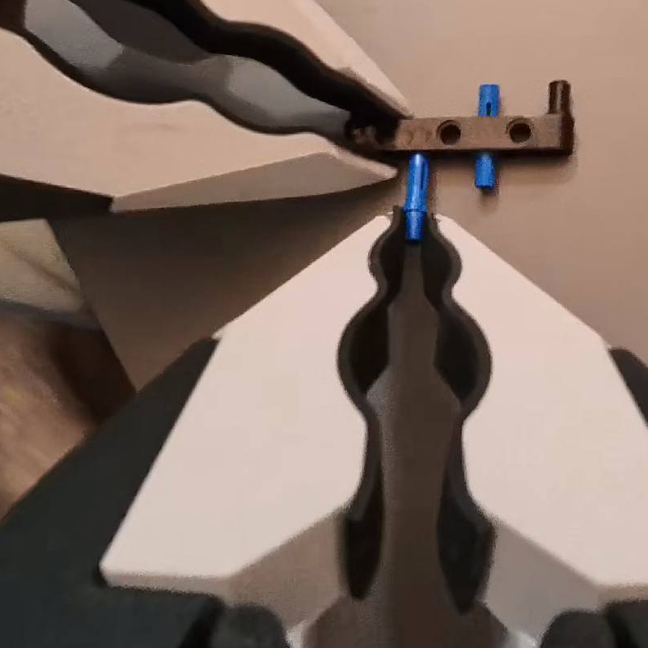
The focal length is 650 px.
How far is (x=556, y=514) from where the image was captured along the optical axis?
0.227 feet

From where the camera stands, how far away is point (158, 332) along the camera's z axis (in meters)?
0.187

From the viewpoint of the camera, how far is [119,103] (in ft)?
0.409

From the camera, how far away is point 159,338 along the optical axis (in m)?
0.187

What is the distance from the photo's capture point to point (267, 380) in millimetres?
90

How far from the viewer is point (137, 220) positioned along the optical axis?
190 millimetres

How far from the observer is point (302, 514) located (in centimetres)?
7.3
